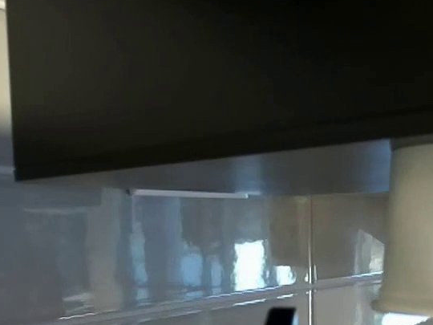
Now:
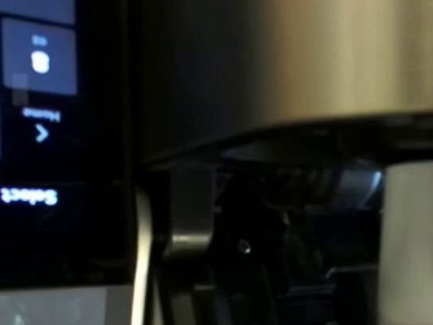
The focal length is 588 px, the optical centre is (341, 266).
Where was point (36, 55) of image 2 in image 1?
out of view
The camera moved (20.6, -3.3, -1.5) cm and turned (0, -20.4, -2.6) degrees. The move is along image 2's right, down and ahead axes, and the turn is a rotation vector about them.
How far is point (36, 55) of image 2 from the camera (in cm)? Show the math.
Same point in image 1: out of view, so can't triangulate
Estimated depth ~ 14.7 cm
